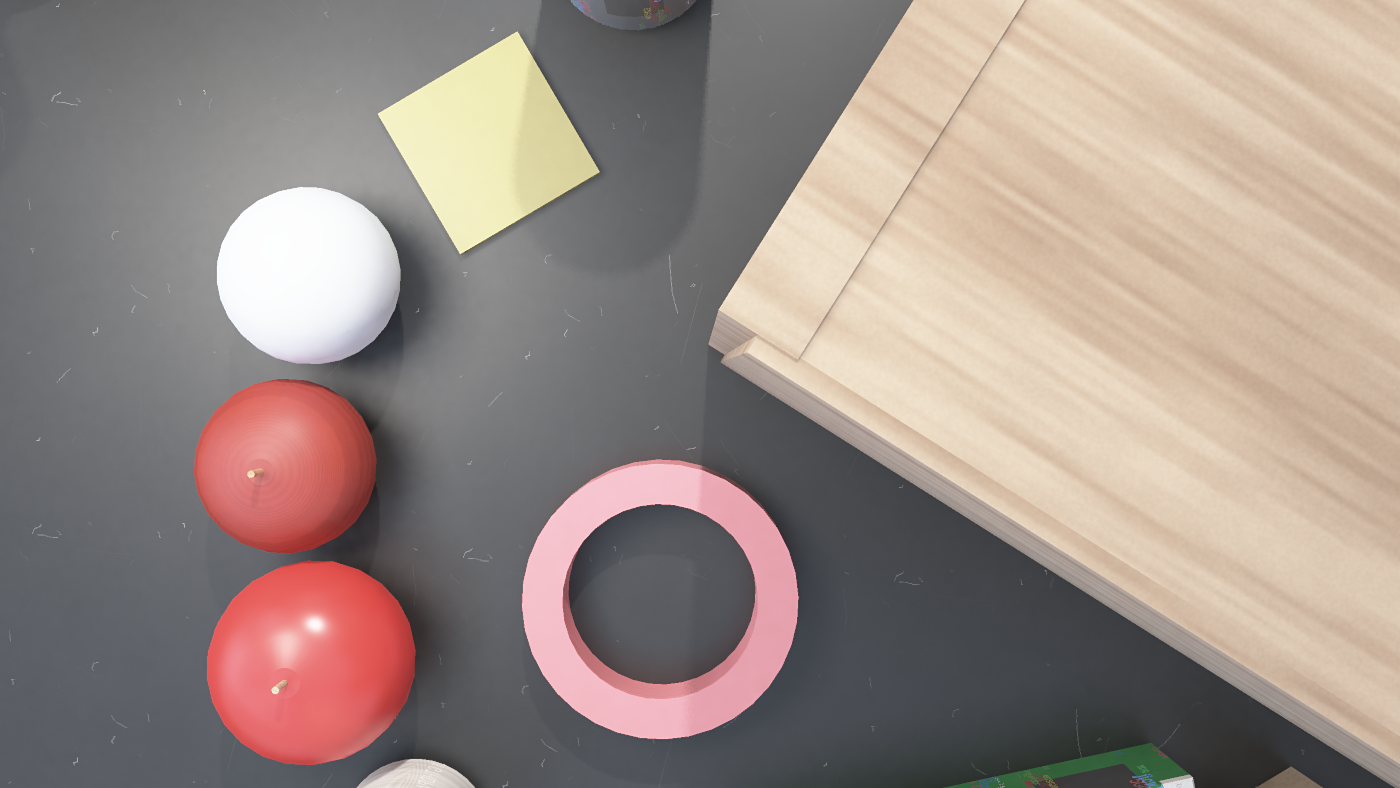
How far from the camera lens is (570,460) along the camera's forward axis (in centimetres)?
53.4

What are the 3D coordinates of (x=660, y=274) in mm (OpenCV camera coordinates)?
(-16, -48, 532)

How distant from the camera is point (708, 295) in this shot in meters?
0.532

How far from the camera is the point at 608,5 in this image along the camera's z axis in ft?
1.619

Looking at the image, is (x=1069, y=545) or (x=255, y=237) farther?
(x=255, y=237)

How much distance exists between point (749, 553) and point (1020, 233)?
0.993 feet

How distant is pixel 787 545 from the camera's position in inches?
21.03

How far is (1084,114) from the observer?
0.730 feet

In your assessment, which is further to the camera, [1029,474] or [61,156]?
[61,156]

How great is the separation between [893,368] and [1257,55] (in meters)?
0.081

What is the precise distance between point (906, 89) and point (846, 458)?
322 millimetres

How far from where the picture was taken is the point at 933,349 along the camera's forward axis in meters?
0.223

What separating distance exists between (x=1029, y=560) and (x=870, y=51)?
21.6 centimetres

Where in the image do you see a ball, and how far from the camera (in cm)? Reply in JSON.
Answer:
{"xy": [308, 275], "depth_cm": 46.7}

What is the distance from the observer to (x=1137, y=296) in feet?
0.732

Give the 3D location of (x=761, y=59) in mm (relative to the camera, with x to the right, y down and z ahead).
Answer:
(25, -135, 531)

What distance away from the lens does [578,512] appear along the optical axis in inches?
20.08

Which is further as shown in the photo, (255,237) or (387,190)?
(387,190)
